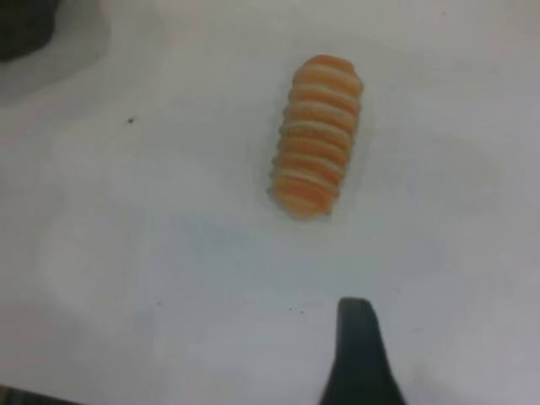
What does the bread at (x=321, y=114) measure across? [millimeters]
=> Best guess: 62 millimeters.
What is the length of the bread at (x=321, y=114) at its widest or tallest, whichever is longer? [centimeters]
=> Around 14.6 centimeters long.
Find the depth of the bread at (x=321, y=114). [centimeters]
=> It's about 42.7 centimeters away.
